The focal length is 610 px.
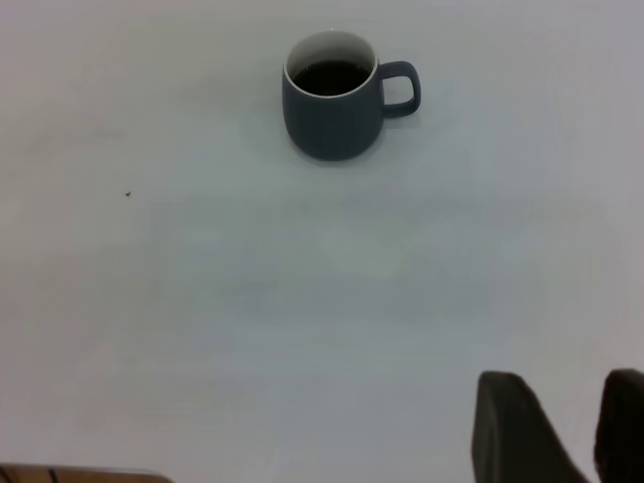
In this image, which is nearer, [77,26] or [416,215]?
[416,215]

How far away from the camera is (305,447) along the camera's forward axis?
0.46 m

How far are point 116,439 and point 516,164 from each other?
1.367 feet

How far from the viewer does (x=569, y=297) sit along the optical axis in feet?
1.66

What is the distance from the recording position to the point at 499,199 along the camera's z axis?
0.55m

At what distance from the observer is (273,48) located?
655mm

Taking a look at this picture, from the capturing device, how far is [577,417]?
1.506 ft

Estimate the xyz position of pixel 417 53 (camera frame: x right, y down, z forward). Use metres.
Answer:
(0.105, -0.202, 0.644)

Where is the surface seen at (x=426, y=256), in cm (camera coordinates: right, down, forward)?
(9.5, 0.8, 52.9)

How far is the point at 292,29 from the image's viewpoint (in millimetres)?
667

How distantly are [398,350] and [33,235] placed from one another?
1.112 feet

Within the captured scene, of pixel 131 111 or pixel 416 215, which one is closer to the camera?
pixel 416 215

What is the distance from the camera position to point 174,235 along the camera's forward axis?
54.9cm

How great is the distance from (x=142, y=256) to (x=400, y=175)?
24.5 centimetres

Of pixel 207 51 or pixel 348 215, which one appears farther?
pixel 207 51

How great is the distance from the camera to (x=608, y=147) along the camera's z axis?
57.7 centimetres

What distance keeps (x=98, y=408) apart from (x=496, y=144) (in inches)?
16.52
